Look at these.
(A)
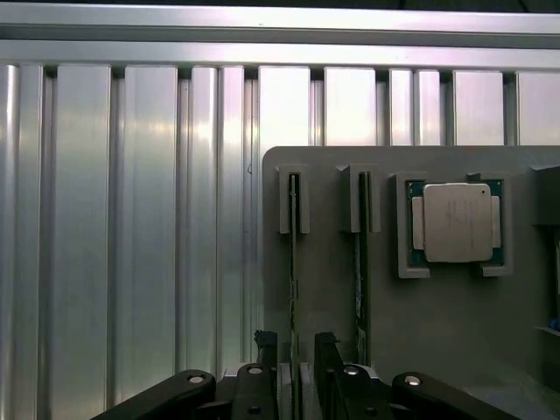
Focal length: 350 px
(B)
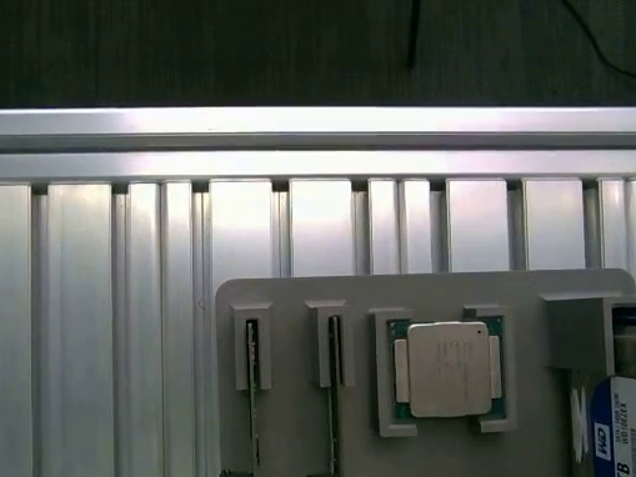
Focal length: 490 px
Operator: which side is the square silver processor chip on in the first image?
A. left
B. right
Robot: B
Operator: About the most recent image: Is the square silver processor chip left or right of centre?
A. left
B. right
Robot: B
